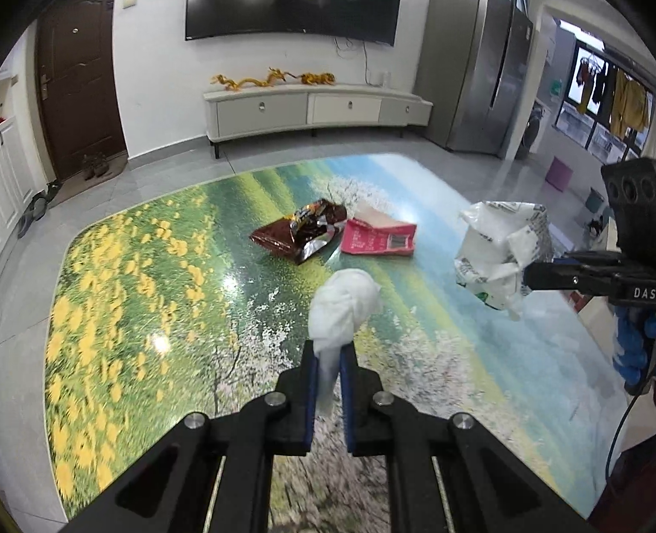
[request] Tell me the distance between the camera and the crumpled white tissue seen at (344, 306).
a) 0.064m
b) 0.119m
c) 0.224m
d) 0.034m
[reply] b) 0.119m
[request] Tell me the distance between the camera and the pink packet seen at (377, 241).
a) 0.121m
b) 0.059m
c) 0.250m
d) 0.029m
[reply] c) 0.250m
[request] Tell me the distance between the camera and the bag seen at (498, 248).
a) 0.221m
b) 0.140m
c) 0.554m
d) 0.350m
[reply] b) 0.140m
[request] Tell me the distance between the camera and the low TV cabinet seen at (316, 109).
a) 3.219m
b) 1.564m
[reply] b) 1.564m
[request] Tell me the distance between the camera and the brown snack wrapper seen at (301, 229).
a) 0.123m
b) 0.236m
c) 0.453m
[reply] b) 0.236m
[request] Tell me the distance between the camera and point (372, 99).
a) 5.897m
b) 3.142m
c) 1.674m
d) 0.892m
[reply] c) 1.674m
[request] Is point (393, 150) at less than 1m from the camera?
a) Yes
b) No
[reply] b) No
